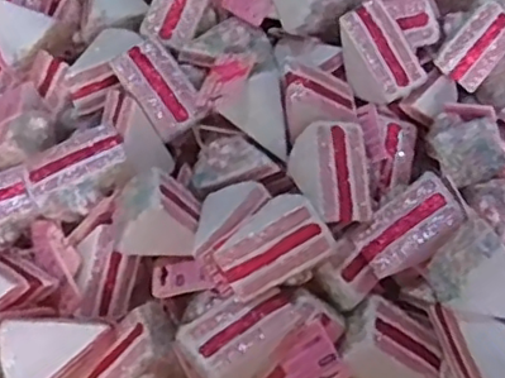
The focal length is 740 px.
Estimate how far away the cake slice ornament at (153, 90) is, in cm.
70.1
